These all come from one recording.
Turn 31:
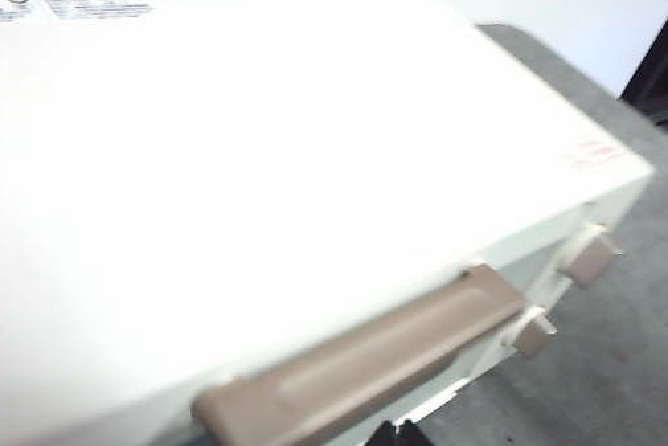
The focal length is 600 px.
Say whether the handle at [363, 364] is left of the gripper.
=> Yes
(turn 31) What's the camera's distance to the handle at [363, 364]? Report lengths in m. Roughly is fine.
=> 0.20 m
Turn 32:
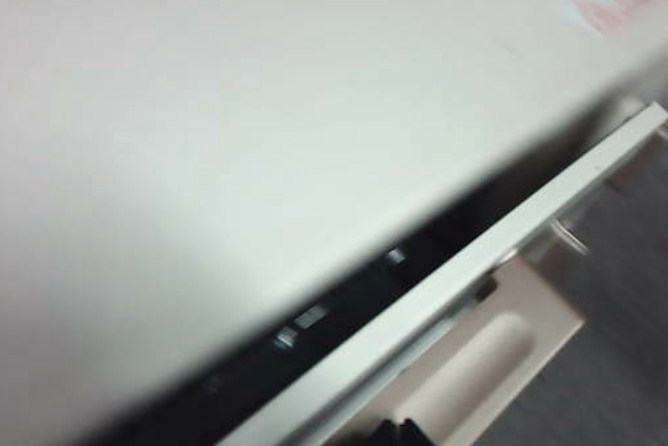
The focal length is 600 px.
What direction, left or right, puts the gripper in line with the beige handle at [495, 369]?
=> Right
